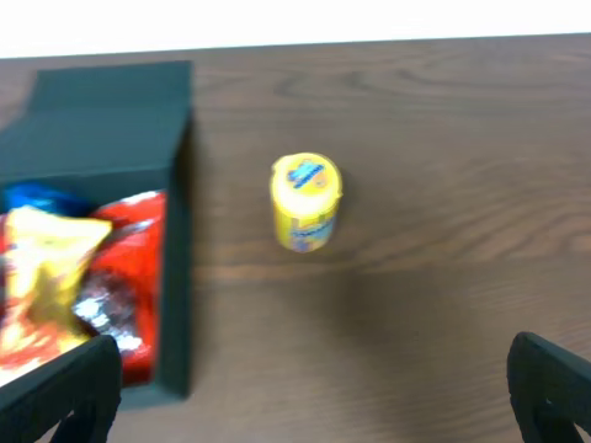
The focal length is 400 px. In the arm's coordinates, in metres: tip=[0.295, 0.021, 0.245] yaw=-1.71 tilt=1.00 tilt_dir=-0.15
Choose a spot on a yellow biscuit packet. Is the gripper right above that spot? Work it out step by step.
Yellow biscuit packet: at (54, 240)
Spot straight below the gripper: (303, 440)
Error right in the picture ≈ -0.181 m
Error up in the picture ≈ 0.117 m
Picture right, in the arm's axes = (cos(yaw), sin(yaw)) = (cos(-1.71), sin(-1.71)) = (-0.139, -0.990)
Picture up, in the arm's axes = (-sin(yaw), cos(yaw)) = (0.990, -0.139)
Move = error right · picture right + error up · picture up = -0.181 · (-0.139, -0.990) + 0.117 · (0.990, -0.139) = (0.141, 0.163) m
New position = tip + move = (0.295, 0.021) + (0.141, 0.163) = (0.436, 0.184) m
Distance to move = √(0.141² + 0.163²) = 0.216 m
Lined up (within 0.02 m)? 0.216 ≥ 0.02, so no
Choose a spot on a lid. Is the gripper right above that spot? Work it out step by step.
Lid: at (305, 180)
Spot straight below the gripper: (303, 440)
Error right in the picture ≈ -0.001 m
Error up in the picture ≈ 0.178 m
Picture right, in the arm's axes = (cos(yaw), sin(yaw)) = (cos(-1.71), sin(-1.71)) = (-0.139, -0.990)
Picture up, in the arm's axes = (-sin(yaw), cos(yaw)) = (0.990, -0.139)
Move = error right · picture right + error up · picture up = -0.001 · (-0.139, -0.990) + 0.178 · (0.990, -0.139) = (0.176, -0.024) m
New position = tip + move = (0.295, 0.021) + (0.176, -0.024) = (0.471, -0.003) m
Distance to move = √(0.176² + (-0.024)²) = 0.178 m
Lined up (within 0.02 m)? 0.178 ≥ 0.02, so no
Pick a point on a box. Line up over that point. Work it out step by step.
Box: at (92, 143)
Spot straight below the gripper: (303, 440)
Error right in the picture ≈ -0.207 m
Error up in the picture ≈ 0.246 m
Picture right, in the arm's axes = (cos(yaw), sin(yaw)) = (cos(-1.71), sin(-1.71)) = (-0.139, -0.990)
Picture up, in the arm's axes = (-sin(yaw), cos(yaw)) = (0.990, -0.139)
Move = error right · picture right + error up · picture up = -0.207 · (-0.139, -0.990) + 0.246 · (0.990, -0.139) = (0.272, 0.171) m
New position = tip + move = (0.295, 0.021) + (0.272, 0.171) = (0.567, 0.192) m
Distance to move = √(0.272² + 0.171²) = 0.321 m
Lined up before moving (within 0.02 m)? 0.321 ≥ 0.02, so no
